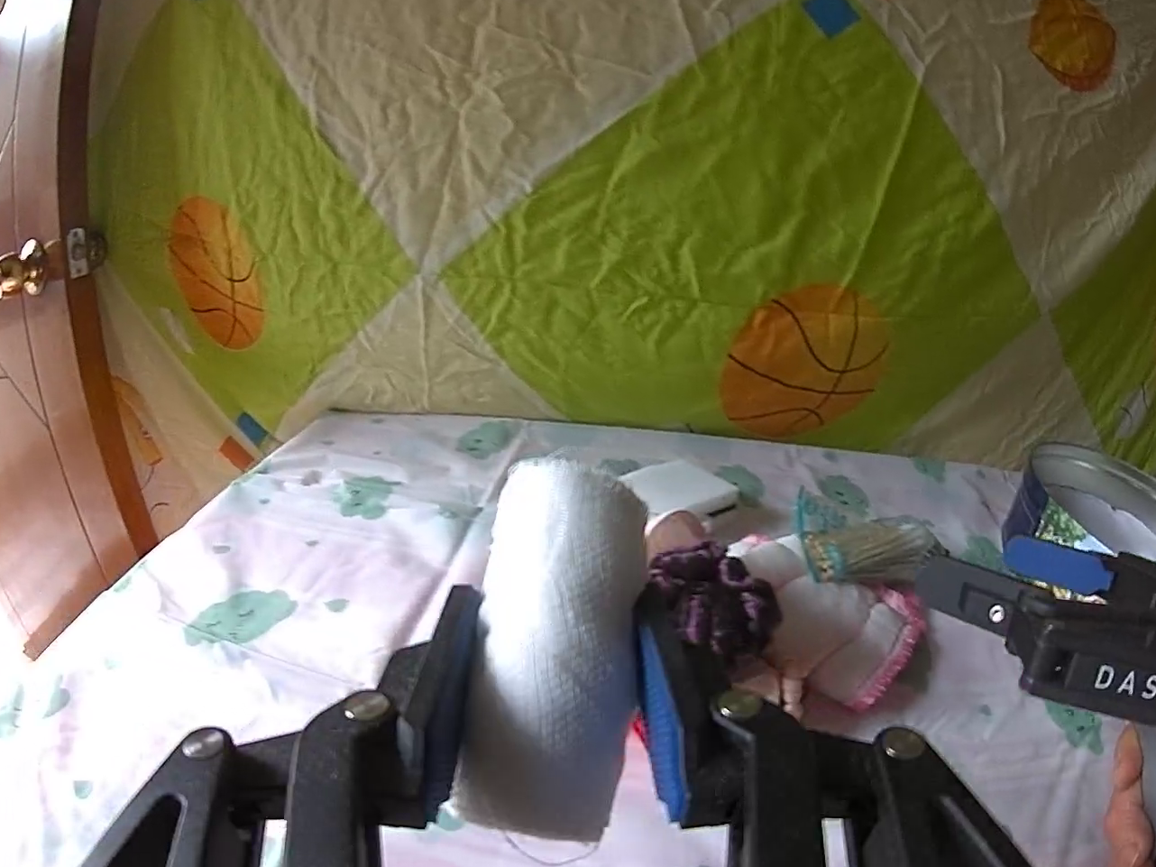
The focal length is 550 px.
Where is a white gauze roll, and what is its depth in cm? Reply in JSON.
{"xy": [551, 690], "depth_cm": 9.0}
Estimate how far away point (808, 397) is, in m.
0.433
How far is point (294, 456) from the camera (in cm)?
43.4
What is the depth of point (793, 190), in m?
0.342
